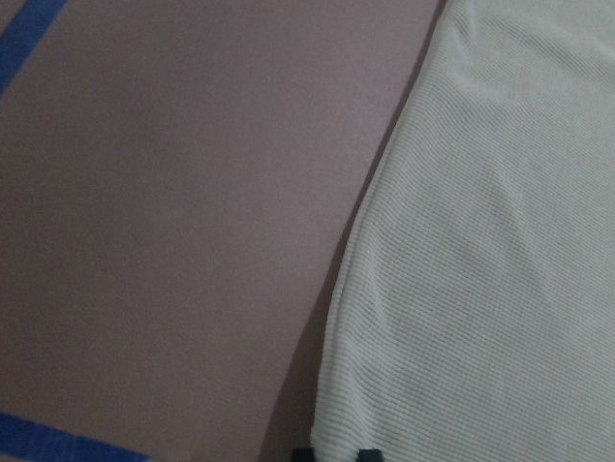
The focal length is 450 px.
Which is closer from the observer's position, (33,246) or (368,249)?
(33,246)

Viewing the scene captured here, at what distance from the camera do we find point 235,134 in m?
0.170

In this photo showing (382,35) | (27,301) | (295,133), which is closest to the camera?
(27,301)

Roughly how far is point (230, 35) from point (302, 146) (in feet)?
0.170

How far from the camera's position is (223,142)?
167 mm

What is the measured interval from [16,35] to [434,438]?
8.16 inches

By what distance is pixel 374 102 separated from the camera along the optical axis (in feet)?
0.646

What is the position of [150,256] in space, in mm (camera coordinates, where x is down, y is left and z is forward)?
(8, 52, 150)

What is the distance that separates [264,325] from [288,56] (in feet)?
0.355

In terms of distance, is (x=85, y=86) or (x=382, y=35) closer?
(x=85, y=86)

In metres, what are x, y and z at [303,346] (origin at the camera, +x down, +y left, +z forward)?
(0.042, 0.001, 0.164)

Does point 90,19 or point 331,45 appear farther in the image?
point 331,45

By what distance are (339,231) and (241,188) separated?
0.138ft

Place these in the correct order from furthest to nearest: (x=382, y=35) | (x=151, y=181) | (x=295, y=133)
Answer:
(x=382, y=35) → (x=295, y=133) → (x=151, y=181)

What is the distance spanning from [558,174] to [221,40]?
178 millimetres

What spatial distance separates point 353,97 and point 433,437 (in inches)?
5.59

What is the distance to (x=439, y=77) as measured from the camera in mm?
211

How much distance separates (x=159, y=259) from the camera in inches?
5.94

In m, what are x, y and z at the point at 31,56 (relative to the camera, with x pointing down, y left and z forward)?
(-0.057, 0.091, 0.148)

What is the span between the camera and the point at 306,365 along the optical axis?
16.3cm

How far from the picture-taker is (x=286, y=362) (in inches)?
6.31

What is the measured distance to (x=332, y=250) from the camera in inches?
6.92

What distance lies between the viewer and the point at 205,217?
0.159 metres
